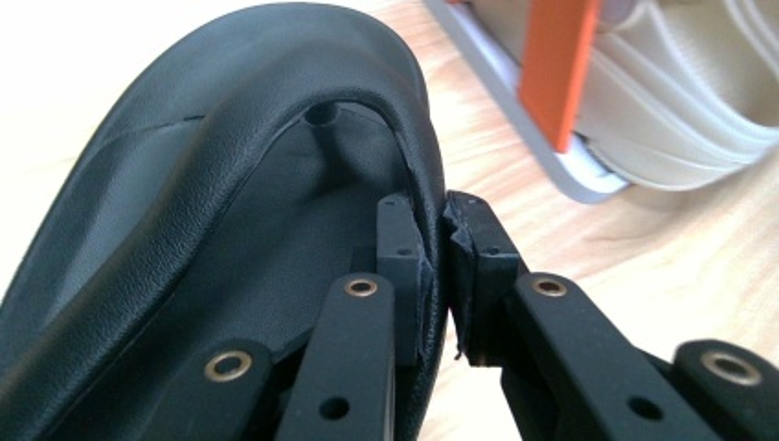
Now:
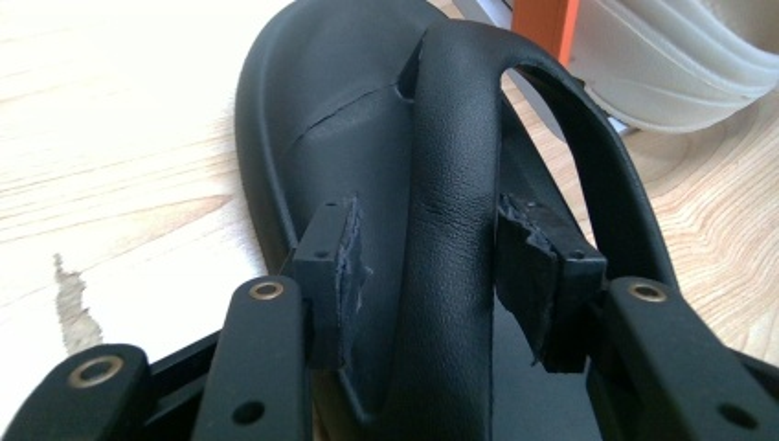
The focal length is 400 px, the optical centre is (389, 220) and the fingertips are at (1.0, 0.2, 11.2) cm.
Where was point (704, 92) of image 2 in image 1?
[699, 157]
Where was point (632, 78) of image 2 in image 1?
[634, 139]
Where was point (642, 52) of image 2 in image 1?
[643, 117]
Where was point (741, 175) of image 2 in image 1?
[735, 225]
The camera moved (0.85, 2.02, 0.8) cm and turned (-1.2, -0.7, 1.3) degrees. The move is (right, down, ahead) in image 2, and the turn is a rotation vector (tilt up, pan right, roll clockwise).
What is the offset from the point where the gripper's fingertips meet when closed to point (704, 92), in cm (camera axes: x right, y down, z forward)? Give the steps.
Same point in image 1: (699, 157)
Lens distortion: small
Corrected for the turn = (699, 157) rotated by (1.2, 0.7, -1.3) degrees = (706, 141)
Parallax in y = 141 − 92 = 49 px
Pixels from centre = 141 − 220 = -79 px
Depth = (focal length × move down − pixels from centre × move ahead) ÷ parallax = (400 × 2.02 − (-79) × 0.8) ÷ 49 = (808 − (-63.2)) ÷ 49 = 871.2 ÷ 49 = 17.8 cm
Right of the camera ≈ 14.2 cm
Down from the camera ≈ -5.8 cm
Offset = (right, down, depth) − fingertips = (14.2, -5.8, 17.8) − (1.0, 0.2, 11.2) = (13.2, -6.0, 6.6) cm
Is that point where the fingertips would close? no
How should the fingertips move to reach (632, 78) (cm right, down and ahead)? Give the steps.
Same point in image 1: (634, 139)
Lens distortion: small
Corrected for the turn = (634, 139) rotated by (1.2, 0.7, -1.3) degrees = (640, 124)
Parallax in y = 124 − 78 = 46 px
Pixels from centre = 124 − 220 = -96 px
Depth = (focal length × move down − pixels from centre × move ahead) ÷ parallax = (400 × 2.02 − (-96) × 0.8) ÷ 46 = (808 − (-76.8)) ÷ 46 = 884.8 ÷ 46 = 19.2 cm
Right of the camera ≈ 11.8 cm
Down from the camera ≈ -6.9 cm
Offset = (right, down, depth) − fingertips = (11.8, -6.9, 19.2) − (1.0, 0.2, 11.2) = (10.8, -7.1, 8.0) cm
Is that point where the fingertips would close? no
